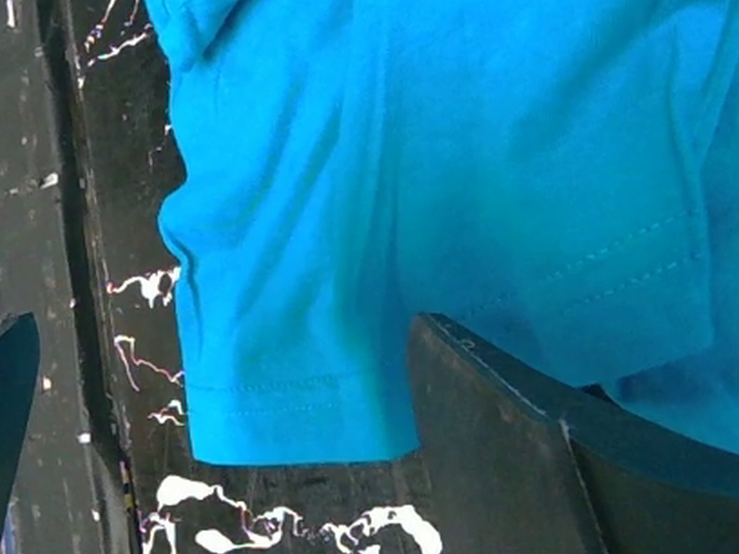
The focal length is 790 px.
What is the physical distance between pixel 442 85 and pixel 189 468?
5.59 inches

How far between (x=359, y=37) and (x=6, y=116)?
0.200m

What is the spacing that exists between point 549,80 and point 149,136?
5.52 inches

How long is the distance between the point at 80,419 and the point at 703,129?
0.222m

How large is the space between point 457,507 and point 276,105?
0.118 m

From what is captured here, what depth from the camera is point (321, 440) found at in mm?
195

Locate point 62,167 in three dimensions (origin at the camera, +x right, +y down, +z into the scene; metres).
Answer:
(-0.114, -0.041, 0.278)

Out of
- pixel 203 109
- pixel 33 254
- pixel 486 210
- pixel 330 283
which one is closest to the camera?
pixel 486 210

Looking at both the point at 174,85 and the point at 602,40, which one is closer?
the point at 602,40

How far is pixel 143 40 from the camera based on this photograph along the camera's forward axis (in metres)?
0.240

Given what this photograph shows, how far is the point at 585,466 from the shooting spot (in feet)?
0.273

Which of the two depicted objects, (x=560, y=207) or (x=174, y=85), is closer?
(x=560, y=207)

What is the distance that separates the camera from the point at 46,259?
0.930 ft

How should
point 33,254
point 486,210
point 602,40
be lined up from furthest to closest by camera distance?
point 33,254, point 486,210, point 602,40

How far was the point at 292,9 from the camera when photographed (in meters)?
0.199

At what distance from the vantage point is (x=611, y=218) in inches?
5.72

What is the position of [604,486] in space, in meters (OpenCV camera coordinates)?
(0.021, 0.019, 0.079)

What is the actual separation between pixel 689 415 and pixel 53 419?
0.723 ft

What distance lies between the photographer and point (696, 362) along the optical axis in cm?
15.1

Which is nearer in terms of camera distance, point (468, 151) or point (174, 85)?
point (468, 151)

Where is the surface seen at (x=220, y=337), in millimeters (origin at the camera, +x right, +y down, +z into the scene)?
(-42, 17, 216)

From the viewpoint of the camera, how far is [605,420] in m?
0.096

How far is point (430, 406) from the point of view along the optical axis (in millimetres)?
139
